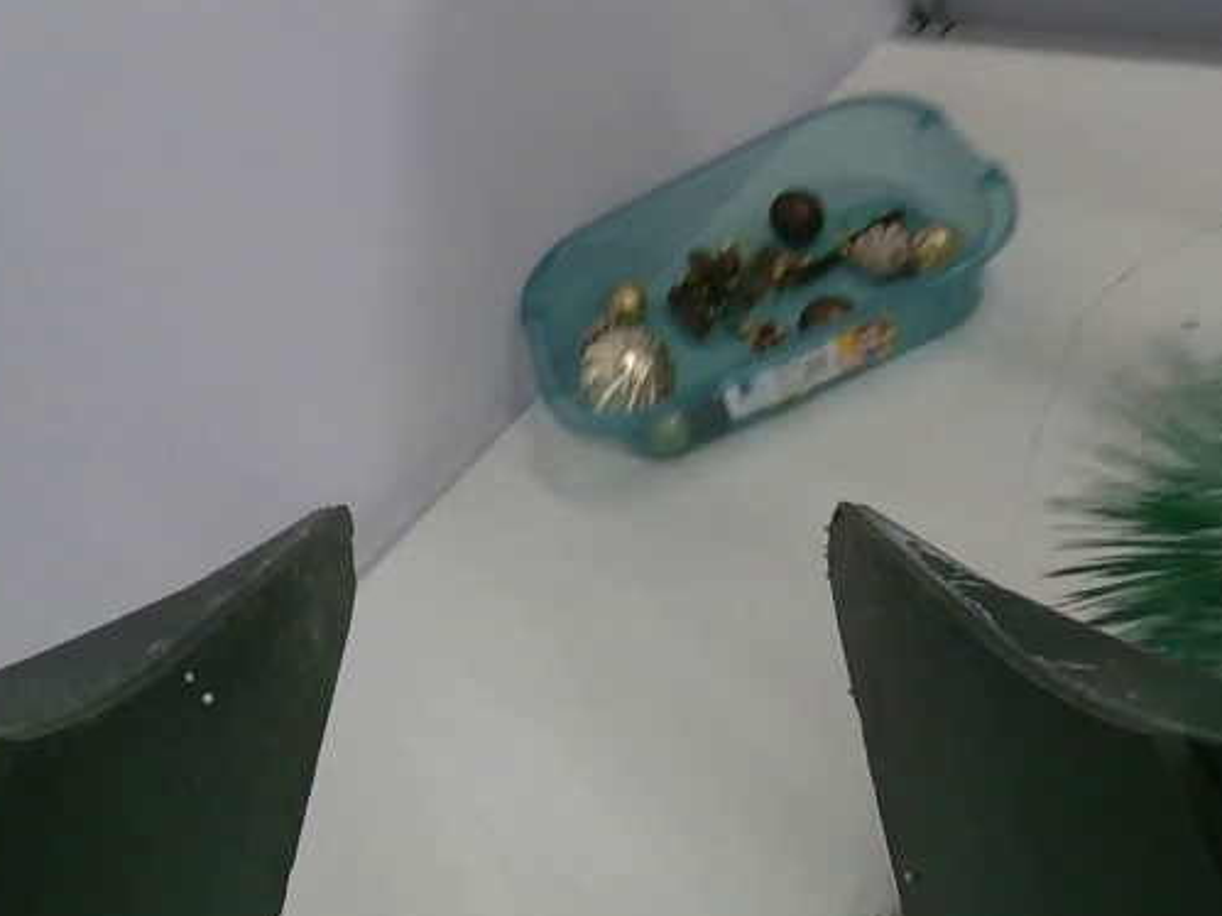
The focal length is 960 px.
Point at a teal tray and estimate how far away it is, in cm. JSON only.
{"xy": [877, 153], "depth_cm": 80.0}
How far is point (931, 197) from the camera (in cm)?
76.5
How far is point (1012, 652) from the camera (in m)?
0.088
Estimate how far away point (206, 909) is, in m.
0.094
